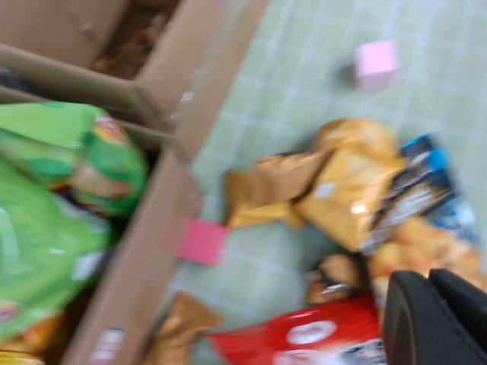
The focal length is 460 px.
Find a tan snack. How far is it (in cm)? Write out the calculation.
Position in the image: (364, 132)
Edges: (318, 131), (395, 140)
Apparent size = √((395 - 318)² + (140 - 131)²) = 78 px
Real size ≈ 8.2 cm
Distance from the camera = focal length × real size / apparent size = 460 × 8.2 / 78 = 48.4 cm
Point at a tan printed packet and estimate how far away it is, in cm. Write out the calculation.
Position in the image: (342, 203)
Edges: (325, 232), (373, 155)
Apparent size = √((373 - 325)² + (232 - 155)²) = 91 px
Real size ≈ 9.5 cm
Distance from the camera = focal length × real size / apparent size = 460 × 9.5 / 91 = 48.0 cm
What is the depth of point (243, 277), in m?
0.50
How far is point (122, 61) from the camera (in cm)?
52.6
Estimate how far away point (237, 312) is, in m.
0.49
